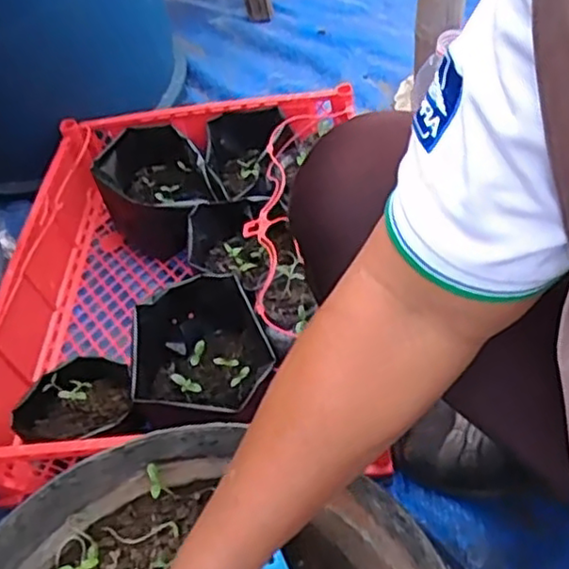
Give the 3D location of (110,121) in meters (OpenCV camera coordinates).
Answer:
(-0.242, -0.228, 0.953)

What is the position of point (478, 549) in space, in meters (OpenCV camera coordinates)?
(0.174, 0.238, 0.606)

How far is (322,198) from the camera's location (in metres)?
0.40

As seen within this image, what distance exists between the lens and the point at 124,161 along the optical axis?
940 mm

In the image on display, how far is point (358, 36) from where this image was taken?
1.21 m

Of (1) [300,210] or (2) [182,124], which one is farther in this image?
(2) [182,124]

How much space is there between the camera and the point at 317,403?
1.097 feet

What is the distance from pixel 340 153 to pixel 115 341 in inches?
20.29

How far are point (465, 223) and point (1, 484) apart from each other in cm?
58.3

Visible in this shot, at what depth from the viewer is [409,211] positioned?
0.964ft

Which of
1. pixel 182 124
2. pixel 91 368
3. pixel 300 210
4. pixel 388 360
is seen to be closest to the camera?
pixel 388 360

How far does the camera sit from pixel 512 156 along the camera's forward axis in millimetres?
240

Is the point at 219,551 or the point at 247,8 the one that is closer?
the point at 219,551

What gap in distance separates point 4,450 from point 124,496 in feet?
0.62

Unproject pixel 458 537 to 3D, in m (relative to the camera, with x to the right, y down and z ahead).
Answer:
(0.160, 0.232, 0.619)

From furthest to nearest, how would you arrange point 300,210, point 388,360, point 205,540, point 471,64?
point 300,210, point 205,540, point 388,360, point 471,64

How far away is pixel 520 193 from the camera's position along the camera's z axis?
24.9cm

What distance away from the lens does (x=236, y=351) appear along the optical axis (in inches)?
29.51

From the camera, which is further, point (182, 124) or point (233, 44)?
point (233, 44)

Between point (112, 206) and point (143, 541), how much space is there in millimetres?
532

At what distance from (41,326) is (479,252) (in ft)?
2.38

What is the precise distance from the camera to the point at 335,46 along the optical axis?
1.17 m

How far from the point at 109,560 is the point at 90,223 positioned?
23.02 inches
